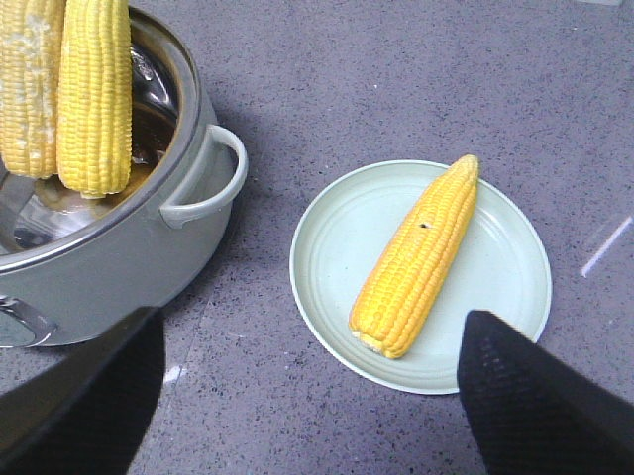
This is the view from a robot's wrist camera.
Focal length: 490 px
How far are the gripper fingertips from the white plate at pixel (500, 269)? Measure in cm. 30.8cm.
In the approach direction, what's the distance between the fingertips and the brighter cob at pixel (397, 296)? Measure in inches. 7.7in.
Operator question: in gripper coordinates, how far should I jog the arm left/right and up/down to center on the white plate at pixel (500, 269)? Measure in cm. 14.7cm to the right; 10.6cm down.
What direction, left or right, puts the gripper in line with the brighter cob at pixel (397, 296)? Right.
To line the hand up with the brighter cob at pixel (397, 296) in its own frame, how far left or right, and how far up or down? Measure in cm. 5.6cm to the right; 9.9cm down.
